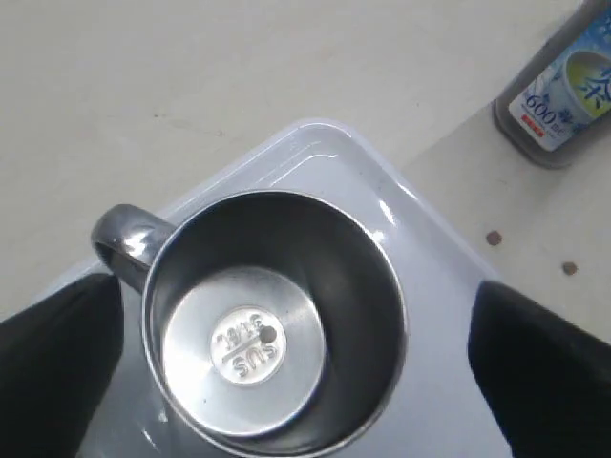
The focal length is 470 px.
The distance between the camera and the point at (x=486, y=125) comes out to 326 millimeters.
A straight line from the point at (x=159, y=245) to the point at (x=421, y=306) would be 89 millimeters long.
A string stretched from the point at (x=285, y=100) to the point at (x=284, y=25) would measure 66 millimeters.
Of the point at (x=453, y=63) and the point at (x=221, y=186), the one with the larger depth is the point at (x=453, y=63).
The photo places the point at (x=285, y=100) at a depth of 302 millimeters.
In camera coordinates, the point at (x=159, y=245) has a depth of 158 millimeters.
